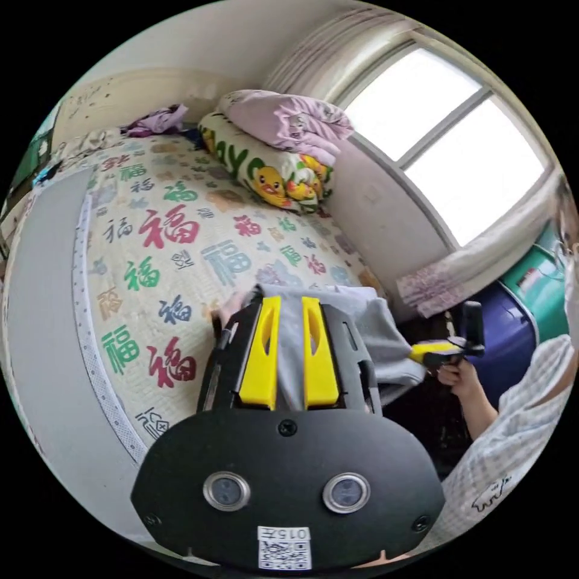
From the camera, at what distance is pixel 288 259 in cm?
71.2

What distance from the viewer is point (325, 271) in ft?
2.69

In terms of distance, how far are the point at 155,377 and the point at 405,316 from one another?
1.35 m

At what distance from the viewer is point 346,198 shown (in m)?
1.06

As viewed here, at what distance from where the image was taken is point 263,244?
2.199ft

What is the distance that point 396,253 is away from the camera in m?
0.98

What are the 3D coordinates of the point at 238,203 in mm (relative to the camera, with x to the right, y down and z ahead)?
(-258, -445, 724)

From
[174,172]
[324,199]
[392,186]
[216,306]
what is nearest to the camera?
[216,306]

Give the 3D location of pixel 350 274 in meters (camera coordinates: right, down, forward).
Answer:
(0.338, -0.123, 0.946)

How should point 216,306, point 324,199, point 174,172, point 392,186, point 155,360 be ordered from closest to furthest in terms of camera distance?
point 155,360, point 216,306, point 174,172, point 392,186, point 324,199

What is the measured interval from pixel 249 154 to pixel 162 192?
1.421ft

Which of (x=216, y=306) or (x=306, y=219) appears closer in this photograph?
(x=216, y=306)

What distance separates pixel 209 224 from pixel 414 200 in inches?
45.40

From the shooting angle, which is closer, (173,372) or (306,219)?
(173,372)

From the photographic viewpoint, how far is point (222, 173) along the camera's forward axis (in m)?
0.79

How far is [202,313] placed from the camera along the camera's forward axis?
414 mm

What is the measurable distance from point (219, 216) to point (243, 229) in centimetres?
11.6

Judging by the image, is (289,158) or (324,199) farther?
(324,199)

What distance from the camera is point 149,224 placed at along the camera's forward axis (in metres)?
0.43

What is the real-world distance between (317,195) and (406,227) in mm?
606

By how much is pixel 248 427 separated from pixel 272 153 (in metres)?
0.88

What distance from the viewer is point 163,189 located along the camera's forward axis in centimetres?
51.8

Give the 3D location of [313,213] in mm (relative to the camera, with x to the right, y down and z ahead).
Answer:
(148, -571, 1095)
